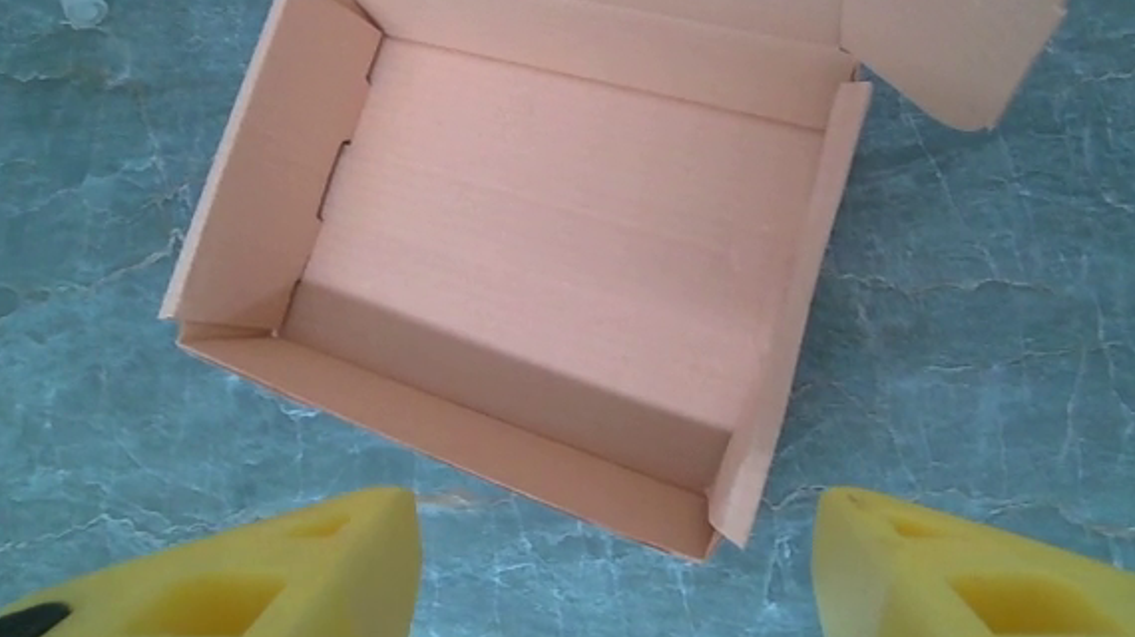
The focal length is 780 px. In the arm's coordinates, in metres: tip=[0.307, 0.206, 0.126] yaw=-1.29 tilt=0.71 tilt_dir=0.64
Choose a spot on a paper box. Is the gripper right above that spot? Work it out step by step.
Paper box: pixel (514, 217)
Where the gripper would land: (721, 464)
Error right in the image ≈ -0.062 m
Error up in the image ≈ 0.065 m
Image right, in the arm's axes = (cos(yaw), sin(yaw)) = (cos(-1.29), sin(-1.29)) = (0.277, -0.961)
Image up, in the arm's axes = (-sin(yaw), cos(yaw)) = (0.961, 0.277)
Move = error right * image right + error up * image up = -0.062 * (0.277, -0.961) + 0.065 * (0.961, 0.277) = (0.045, 0.078) m
New position = tip + move = (0.307, 0.206) + (0.045, 0.078) = (0.352, 0.284) m
Distance to move = sqrt(0.045^2 + 0.078^2) = 0.090 m
Lined up (within 0.02 m)? 0.090 >= 0.02, so no
